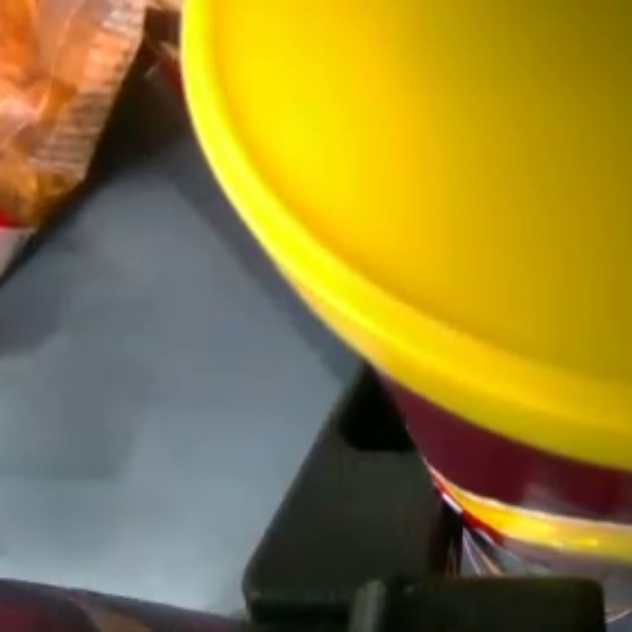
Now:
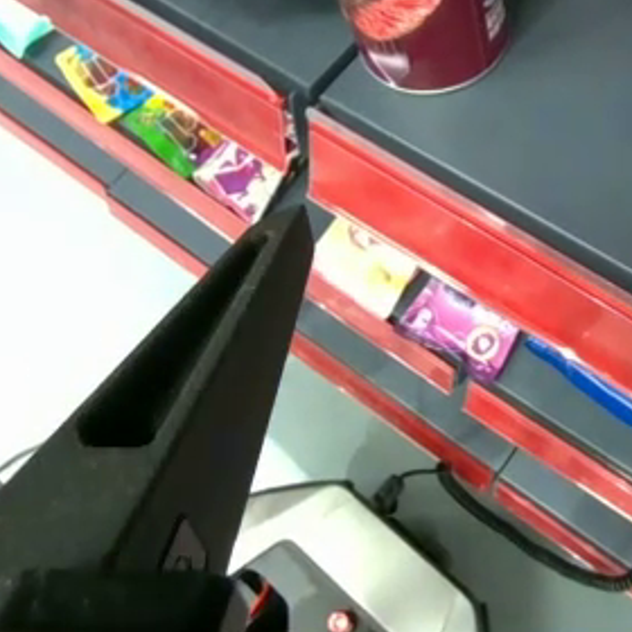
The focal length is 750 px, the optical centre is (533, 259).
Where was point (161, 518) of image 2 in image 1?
on the gripper
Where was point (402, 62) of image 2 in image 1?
out of view
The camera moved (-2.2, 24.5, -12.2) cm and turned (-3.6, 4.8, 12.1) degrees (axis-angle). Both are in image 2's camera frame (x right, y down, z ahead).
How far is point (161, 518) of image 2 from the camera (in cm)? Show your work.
In image 1: it moves with the camera, so can't triangulate
Depth by eye ~ 7.5 cm
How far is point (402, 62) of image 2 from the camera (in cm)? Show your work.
In image 1: out of view, so can't triangulate
Depth by eye ~ 29.3 cm
